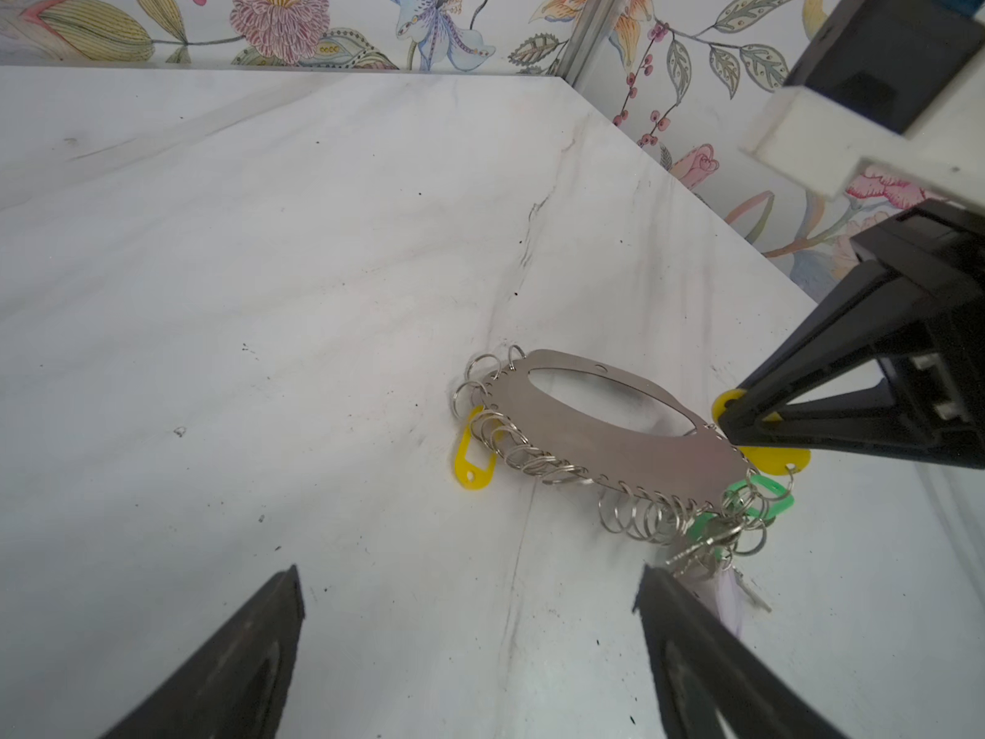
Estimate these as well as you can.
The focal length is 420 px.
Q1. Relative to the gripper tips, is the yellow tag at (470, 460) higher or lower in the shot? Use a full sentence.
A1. The yellow tag at (470, 460) is higher in the shot.

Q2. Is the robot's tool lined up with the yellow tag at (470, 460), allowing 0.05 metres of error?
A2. No

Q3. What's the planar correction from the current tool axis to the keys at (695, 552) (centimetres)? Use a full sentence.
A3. To line the gripper up with the keys at (695, 552) in its own frame, it should move 12.4 centimetres to the right and 10.2 centimetres down.

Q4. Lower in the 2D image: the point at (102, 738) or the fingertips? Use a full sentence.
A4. The point at (102, 738) is lower in the 2D image.

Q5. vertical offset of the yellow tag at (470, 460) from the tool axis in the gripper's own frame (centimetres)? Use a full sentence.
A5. For the arm to point straight at the yellow tag at (470, 460), its up/down shift in gripper coordinates is 6.1 centimetres down.

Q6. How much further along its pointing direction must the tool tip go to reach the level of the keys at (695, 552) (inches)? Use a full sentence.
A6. In the pointing direction, the distance still to close between the jaws and the keys at (695, 552) is 3.7 inches.

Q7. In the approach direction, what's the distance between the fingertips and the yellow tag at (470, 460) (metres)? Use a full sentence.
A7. Counting only the direction the gripper points, the yellow tag at (470, 460) is ahead of the jaw tips by 0.118 metres.

